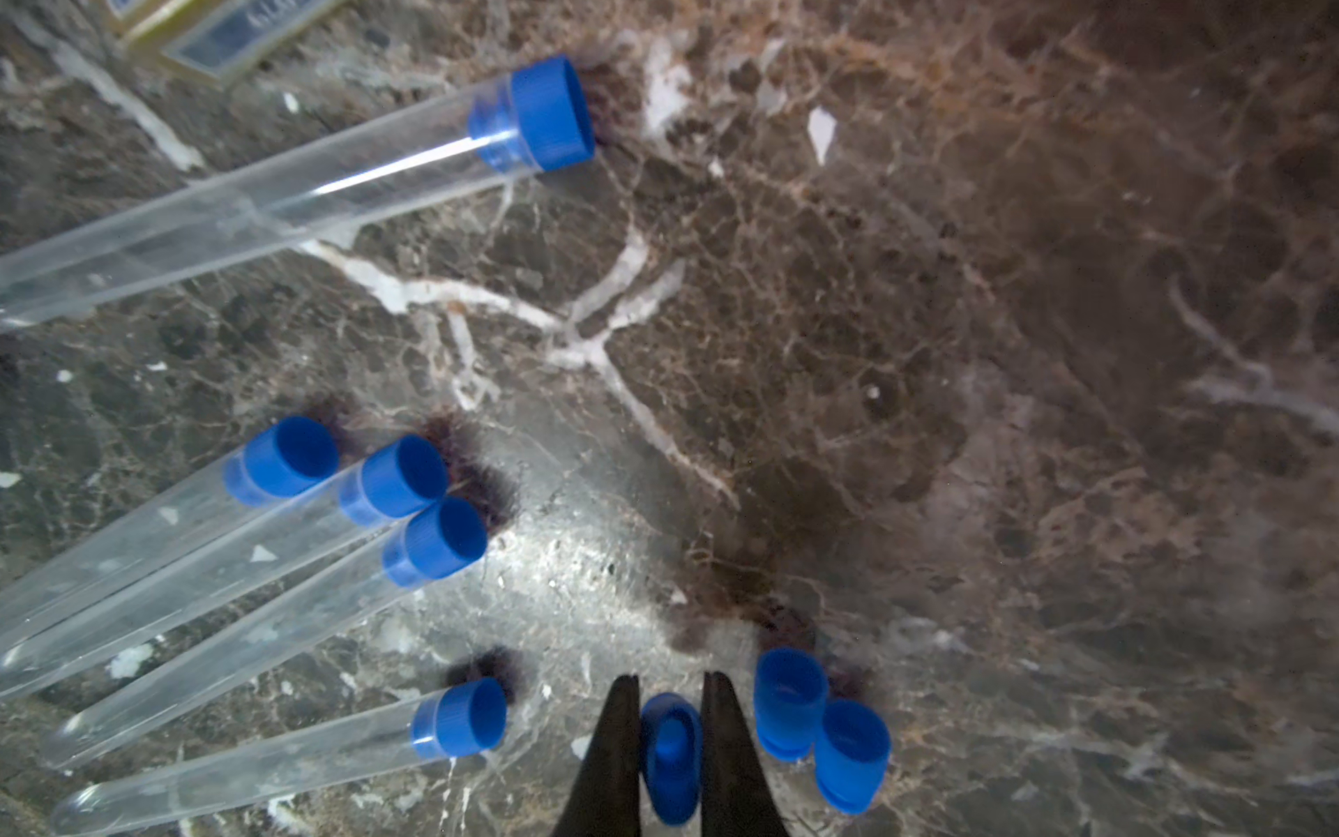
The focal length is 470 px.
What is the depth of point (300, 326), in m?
0.11
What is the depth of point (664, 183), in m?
0.09
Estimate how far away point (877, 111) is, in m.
0.09
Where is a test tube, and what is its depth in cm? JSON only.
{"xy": [434, 545], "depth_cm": 10.1}
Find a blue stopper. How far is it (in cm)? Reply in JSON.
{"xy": [853, 748], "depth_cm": 10.2}
